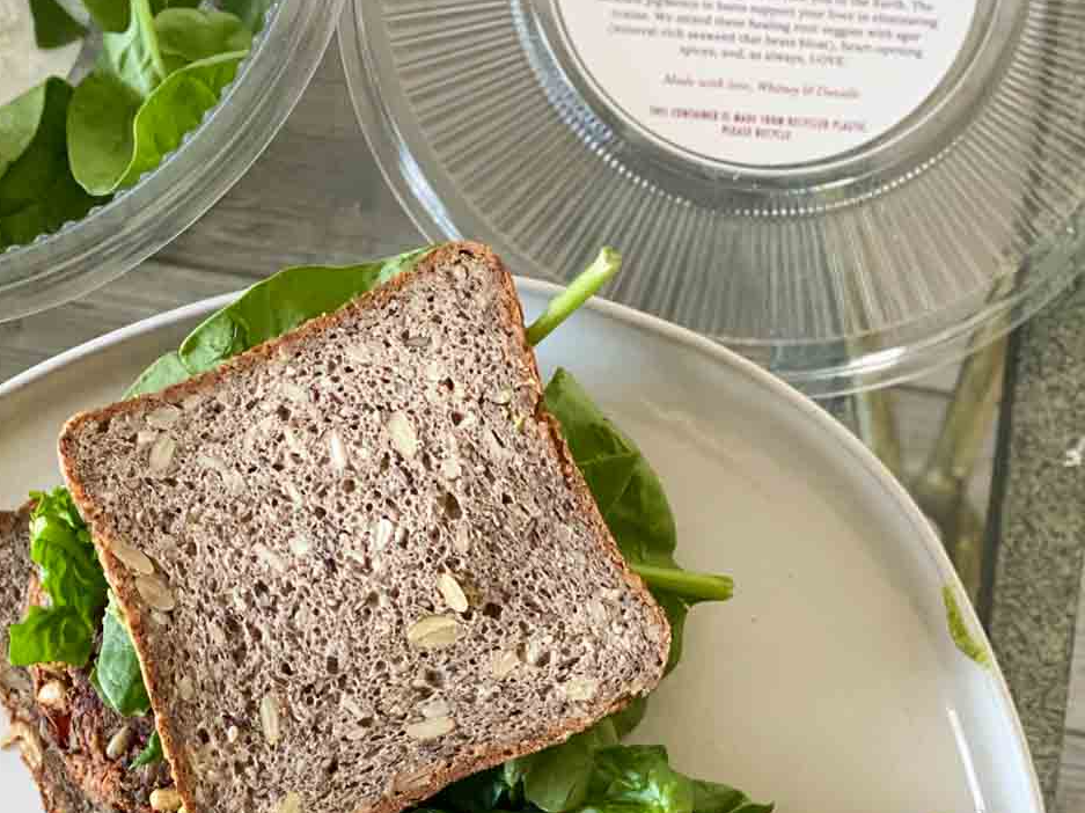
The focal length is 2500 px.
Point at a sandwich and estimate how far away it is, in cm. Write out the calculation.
Location: (307, 583)
Opposite edges: (35, 771), (613, 265)
Size in the image = √((613 − 35)² + (771 − 265)²) = 768 px
Actual size ≈ 15.0 cm
Depth = focal length × actual size / size in the image = 2500 × 15.0 / 768 = 48.8 cm
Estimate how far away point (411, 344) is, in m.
0.483
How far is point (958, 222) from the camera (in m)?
0.529
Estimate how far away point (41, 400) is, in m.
0.507
